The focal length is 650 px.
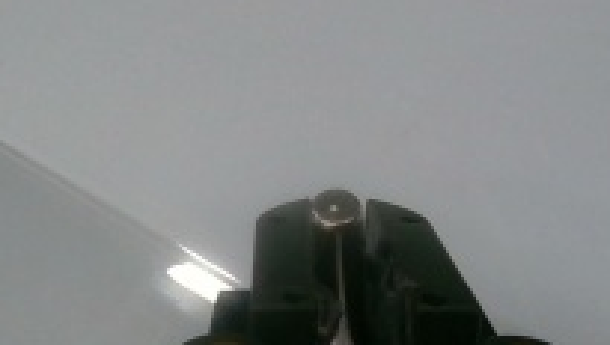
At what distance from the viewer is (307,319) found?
77 mm

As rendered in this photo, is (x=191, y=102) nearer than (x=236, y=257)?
No

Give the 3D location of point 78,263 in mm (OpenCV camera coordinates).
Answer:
(-60, 24, 167)

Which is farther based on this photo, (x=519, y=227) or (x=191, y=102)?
(x=191, y=102)

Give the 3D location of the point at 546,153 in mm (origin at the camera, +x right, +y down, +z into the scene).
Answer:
(64, -5, 177)

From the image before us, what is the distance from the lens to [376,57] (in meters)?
0.216

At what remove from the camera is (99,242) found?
0.171m

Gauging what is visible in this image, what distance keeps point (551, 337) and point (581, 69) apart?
9.5 cm

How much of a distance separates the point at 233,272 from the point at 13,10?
0.179 meters

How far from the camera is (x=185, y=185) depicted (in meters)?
0.183

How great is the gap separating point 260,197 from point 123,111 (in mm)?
65

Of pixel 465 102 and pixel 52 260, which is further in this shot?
pixel 465 102

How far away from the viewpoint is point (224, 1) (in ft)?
0.832

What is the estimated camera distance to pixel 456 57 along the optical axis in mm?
211

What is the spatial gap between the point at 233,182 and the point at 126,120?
50mm

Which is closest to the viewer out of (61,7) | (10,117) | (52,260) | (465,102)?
(52,260)

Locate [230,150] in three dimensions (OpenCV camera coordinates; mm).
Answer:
(-22, -6, 192)

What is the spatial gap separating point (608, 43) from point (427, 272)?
0.155 m

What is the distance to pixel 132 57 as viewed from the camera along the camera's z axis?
23.4 centimetres

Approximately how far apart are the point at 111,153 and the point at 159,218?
1.38 inches

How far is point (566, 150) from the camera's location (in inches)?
6.94

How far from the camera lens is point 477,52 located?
0.212m

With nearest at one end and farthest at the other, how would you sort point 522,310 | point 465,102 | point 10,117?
1. point 522,310
2. point 465,102
3. point 10,117
